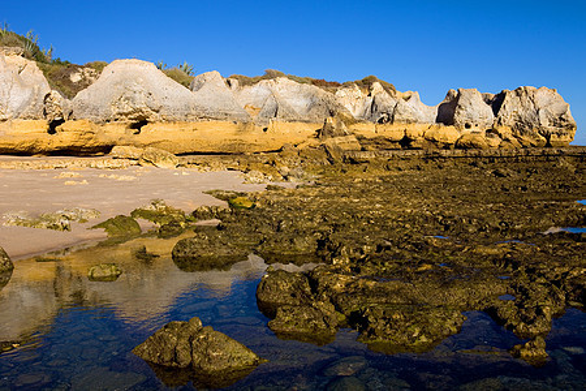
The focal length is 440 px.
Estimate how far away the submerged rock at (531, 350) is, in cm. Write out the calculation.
Edge pixels: (510, 353), (547, 353)
True size ≈ 34.2 cm
Size in pixels = 547 - 510 = 37 px
Depth = focal length * true size / size in pixels = 440 * 34.2 / 37 = 406.7 cm
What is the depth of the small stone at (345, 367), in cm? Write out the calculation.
Edge pixels: (323, 370), (367, 363)
True size ≈ 38.7 cm
Size in pixels = sqrt((367 - 323)^2 + (370 - 363)^2) = 45 px
Depth = focal length * true size / size in pixels = 440 * 38.7 / 45 = 378.4 cm
